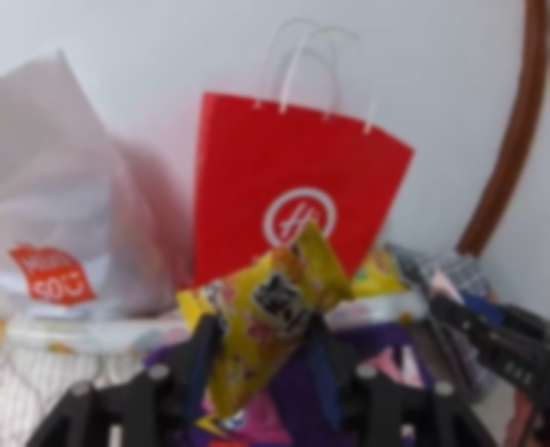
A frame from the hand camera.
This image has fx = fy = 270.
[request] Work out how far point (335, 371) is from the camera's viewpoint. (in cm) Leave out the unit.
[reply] 7.3
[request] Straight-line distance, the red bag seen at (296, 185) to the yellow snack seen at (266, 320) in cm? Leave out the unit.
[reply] 19.2
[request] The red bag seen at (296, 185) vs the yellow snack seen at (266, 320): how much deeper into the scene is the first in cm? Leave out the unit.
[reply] 17.4
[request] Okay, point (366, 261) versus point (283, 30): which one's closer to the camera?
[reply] point (283, 30)
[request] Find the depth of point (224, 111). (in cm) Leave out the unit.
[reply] 21.6
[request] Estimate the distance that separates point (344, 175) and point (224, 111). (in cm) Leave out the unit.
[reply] 14.1
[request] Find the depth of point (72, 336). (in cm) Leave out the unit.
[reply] 21.7
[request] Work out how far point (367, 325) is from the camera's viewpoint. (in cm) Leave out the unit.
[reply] 34.3
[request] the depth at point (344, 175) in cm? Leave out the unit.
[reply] 28.1
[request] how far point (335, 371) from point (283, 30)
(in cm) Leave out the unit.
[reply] 35.2
